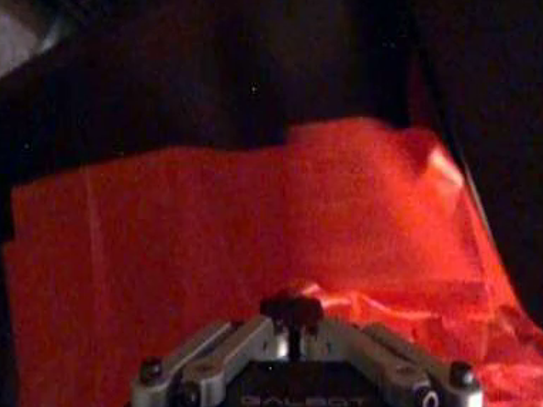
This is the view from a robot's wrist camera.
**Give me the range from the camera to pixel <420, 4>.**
0.428 meters.

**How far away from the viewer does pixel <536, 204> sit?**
0.374 meters.

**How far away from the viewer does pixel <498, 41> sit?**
0.402 meters.

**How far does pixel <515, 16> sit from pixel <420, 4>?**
0.082 meters.

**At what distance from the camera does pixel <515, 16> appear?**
0.402 meters.

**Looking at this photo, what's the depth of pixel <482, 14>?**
0.410 meters.

